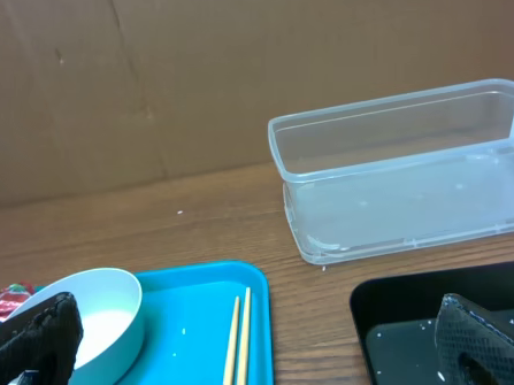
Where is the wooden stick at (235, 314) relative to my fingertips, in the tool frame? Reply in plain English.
Shift 0.020 m left, 0.177 m down and 0.178 m forward.

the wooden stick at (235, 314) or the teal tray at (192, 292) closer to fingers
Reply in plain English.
The wooden stick is nearest.

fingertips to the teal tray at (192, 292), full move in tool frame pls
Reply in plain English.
The hand-frame displacement from the fingertips to the teal tray at (192, 292) is 0.065 m left, 0.189 m down and 0.218 m forward.

